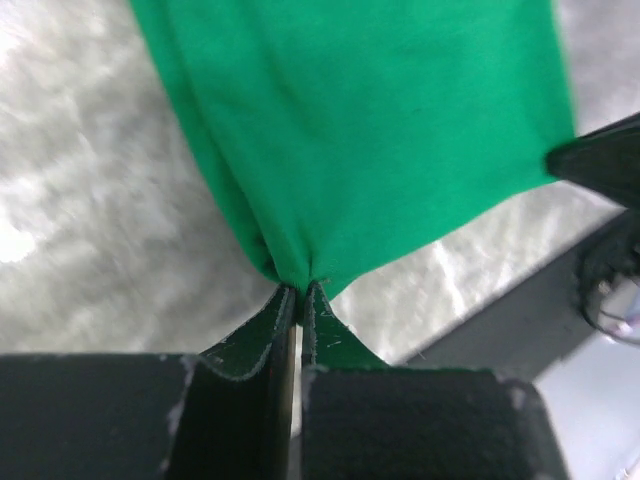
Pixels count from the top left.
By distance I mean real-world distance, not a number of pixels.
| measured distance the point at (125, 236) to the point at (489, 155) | 18.7 cm. |
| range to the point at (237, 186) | 15.7 cm. |
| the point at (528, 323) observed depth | 31.7 cm. |
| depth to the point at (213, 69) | 14.0 cm. |
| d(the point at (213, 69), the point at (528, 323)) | 30.3 cm. |
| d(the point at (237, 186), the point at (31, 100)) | 7.1 cm. |
